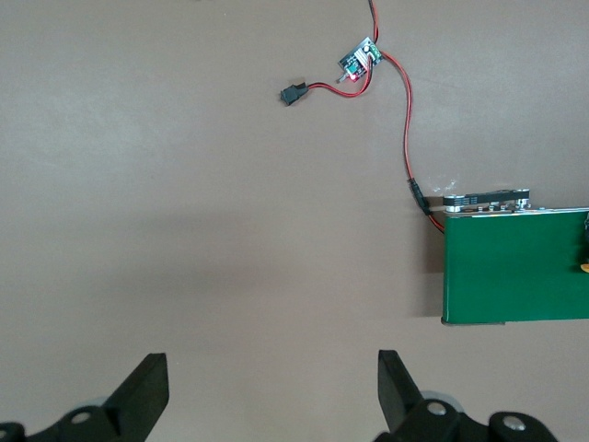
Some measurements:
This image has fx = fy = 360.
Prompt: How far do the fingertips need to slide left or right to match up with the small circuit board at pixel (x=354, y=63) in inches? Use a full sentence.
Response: Laterally, the small circuit board at pixel (x=354, y=63) lies away from the gripper tips by 3.5 inches right.

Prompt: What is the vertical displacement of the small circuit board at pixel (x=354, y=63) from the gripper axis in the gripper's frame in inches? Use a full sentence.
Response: The gripper's vertical error to the small circuit board at pixel (x=354, y=63), expressed in its own frame, is 10.0 inches up.

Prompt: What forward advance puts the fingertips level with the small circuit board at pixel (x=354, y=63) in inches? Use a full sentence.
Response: Depth-wise, along the approach, the small circuit board at pixel (x=354, y=63) lies in front of the fingers by 13.5 inches.

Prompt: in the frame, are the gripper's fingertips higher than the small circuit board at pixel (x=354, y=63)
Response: No.

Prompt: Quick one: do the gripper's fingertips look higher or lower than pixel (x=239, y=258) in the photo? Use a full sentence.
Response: In the photo, the gripper's fingertips appear lower than pixel (x=239, y=258).

